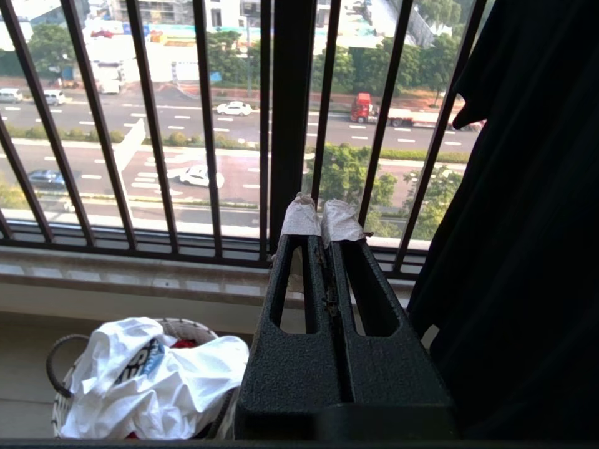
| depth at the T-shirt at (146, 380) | 80 centimetres |
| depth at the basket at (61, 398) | 82 centimetres |
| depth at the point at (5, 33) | 80 centimetres |
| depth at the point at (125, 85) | 86 centimetres |
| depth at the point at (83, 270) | 115 centimetres |
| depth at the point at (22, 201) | 111 centimetres |
